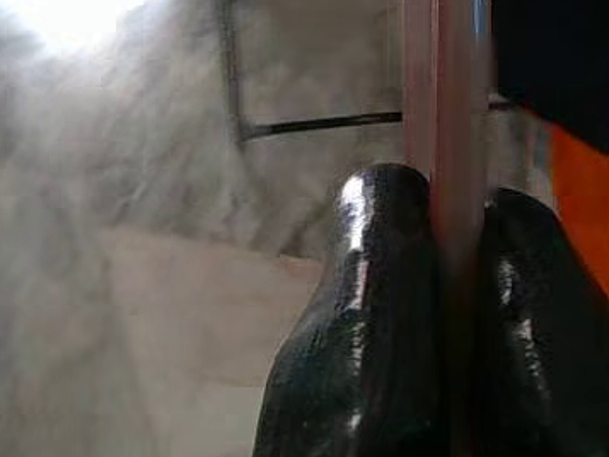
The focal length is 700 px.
[request] What's the z-distance of the spot at 408,227 from the camera (cm)? Leave out the unit.
[reply] 7.5
[request] Depth estimate for the spot at 135,328, please. Measure in cm. Leave out the unit.
[reply] 93.6
[request] I'm trying to tell which is farther from the camera, the spot at 130,260 or the spot at 48,67.
[reply] spot at 48,67
